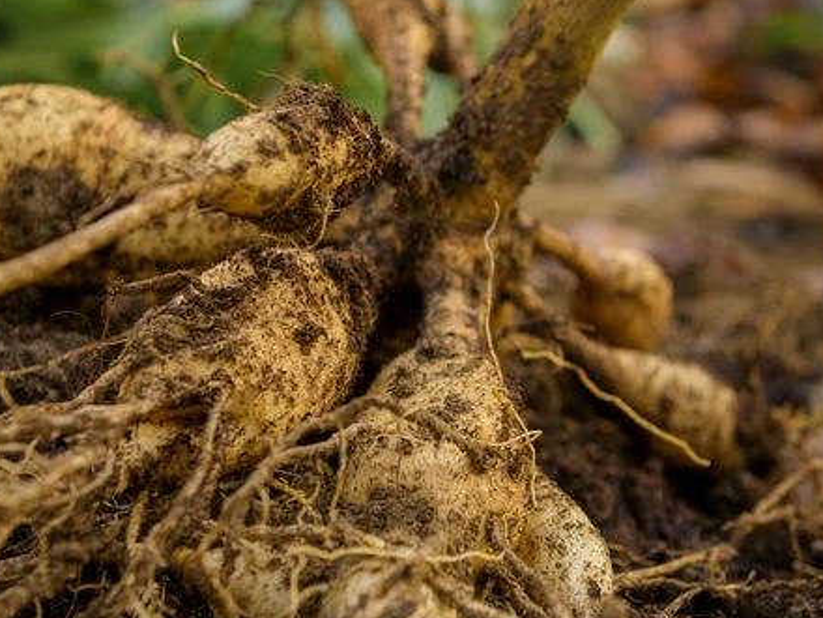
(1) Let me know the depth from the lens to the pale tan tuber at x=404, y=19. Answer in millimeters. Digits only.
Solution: 461
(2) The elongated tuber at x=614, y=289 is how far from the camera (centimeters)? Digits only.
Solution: 46.3
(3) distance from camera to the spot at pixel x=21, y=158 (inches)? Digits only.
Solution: 16.5
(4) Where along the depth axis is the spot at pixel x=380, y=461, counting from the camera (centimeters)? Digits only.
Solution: 36.5
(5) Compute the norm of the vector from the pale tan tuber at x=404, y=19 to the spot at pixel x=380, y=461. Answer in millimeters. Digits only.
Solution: 142
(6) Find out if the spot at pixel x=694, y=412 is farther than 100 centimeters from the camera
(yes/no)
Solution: no
